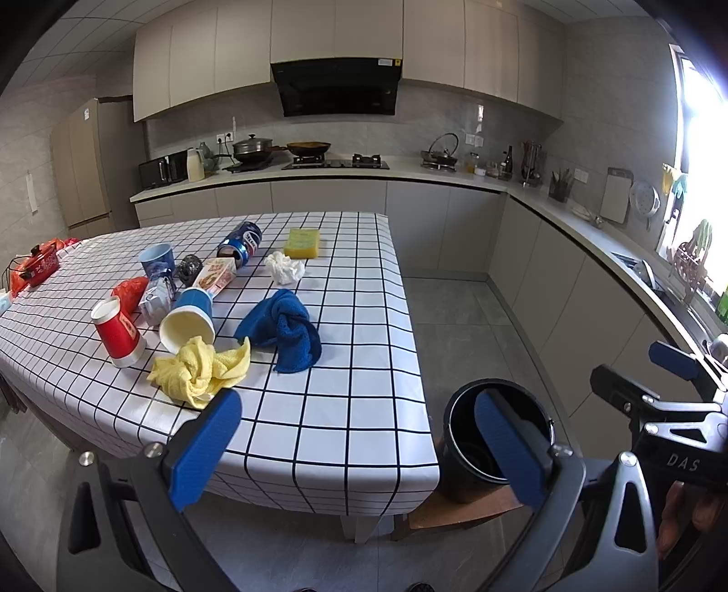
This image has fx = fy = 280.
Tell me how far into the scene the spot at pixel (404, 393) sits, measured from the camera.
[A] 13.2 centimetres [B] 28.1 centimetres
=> [B]
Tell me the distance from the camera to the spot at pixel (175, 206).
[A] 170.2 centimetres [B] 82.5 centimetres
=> [A]
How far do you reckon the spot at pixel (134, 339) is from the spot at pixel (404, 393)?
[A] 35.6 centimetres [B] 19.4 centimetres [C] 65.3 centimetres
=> [A]
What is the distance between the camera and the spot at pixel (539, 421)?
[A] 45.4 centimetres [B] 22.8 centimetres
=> [A]
